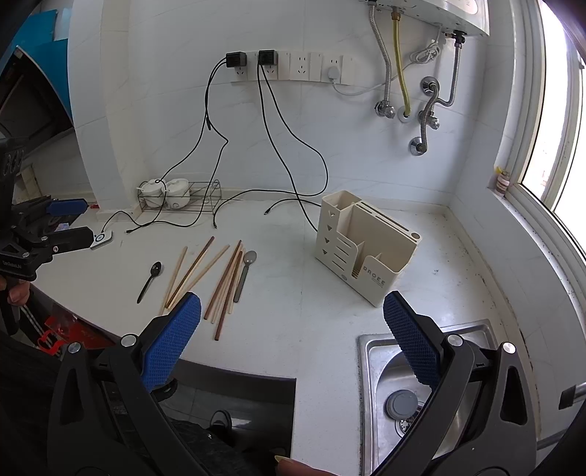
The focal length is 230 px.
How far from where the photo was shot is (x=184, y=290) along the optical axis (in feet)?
1.526

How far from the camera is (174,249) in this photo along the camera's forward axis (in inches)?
22.30

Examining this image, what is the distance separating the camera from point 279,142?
637 millimetres

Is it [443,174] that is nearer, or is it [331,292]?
[331,292]

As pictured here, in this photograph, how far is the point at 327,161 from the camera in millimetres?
667

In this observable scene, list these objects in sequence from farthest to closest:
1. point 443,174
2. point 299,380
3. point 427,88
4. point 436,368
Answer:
point 443,174 → point 427,88 → point 299,380 → point 436,368

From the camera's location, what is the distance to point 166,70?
47.1 centimetres

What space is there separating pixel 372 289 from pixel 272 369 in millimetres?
250

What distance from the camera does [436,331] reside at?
0.243 ft

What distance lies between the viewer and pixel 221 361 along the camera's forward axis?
35.1 cm

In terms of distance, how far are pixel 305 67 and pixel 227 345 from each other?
67.9 cm

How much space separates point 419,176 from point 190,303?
30.76 inches

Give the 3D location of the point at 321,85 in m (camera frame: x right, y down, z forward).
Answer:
(0.079, -0.415, 0.514)

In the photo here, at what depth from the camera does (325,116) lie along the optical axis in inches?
22.64

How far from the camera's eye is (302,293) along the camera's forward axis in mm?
479

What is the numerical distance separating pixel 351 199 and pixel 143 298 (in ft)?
1.756

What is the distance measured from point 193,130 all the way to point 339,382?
2.523 ft

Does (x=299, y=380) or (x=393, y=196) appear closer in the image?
(x=299, y=380)

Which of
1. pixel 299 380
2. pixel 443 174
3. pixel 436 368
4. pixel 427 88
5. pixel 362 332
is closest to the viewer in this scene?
pixel 436 368

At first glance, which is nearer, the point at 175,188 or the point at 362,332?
the point at 362,332

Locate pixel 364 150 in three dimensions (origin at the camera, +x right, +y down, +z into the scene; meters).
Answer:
(0.221, -0.267, 0.632)

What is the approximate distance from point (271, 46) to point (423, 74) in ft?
1.436

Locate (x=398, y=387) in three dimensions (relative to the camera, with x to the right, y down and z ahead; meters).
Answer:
(0.199, 0.282, 0.323)
